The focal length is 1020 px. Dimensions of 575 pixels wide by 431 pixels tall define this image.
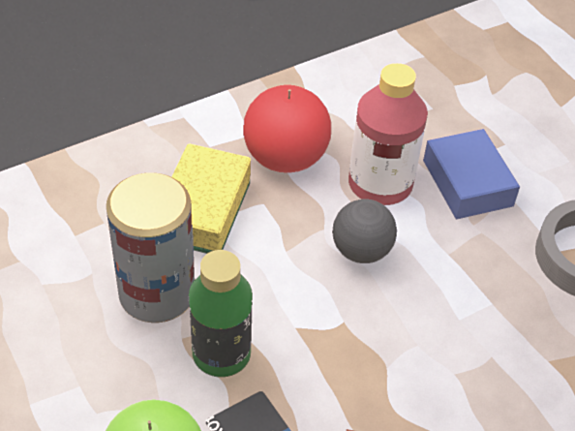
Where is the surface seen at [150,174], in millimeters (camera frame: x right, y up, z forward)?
(-108, 32, 806)

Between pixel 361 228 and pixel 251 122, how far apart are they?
0.152 meters

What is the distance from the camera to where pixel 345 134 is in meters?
1.019

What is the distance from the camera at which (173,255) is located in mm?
798

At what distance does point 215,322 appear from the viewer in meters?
0.770

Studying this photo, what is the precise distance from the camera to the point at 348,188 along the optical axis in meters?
0.971

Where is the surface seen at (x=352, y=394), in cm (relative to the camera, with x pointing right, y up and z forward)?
(5.3, -14.4, 82.4)

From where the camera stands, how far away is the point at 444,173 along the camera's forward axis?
952 millimetres

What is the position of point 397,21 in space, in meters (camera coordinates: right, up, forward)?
(0.267, 0.471, 2.501)

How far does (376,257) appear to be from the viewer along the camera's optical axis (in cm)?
88.5

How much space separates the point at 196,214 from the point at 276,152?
97mm

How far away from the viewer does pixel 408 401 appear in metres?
0.822

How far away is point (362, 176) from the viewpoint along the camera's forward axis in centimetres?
94.1

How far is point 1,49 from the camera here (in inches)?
93.56
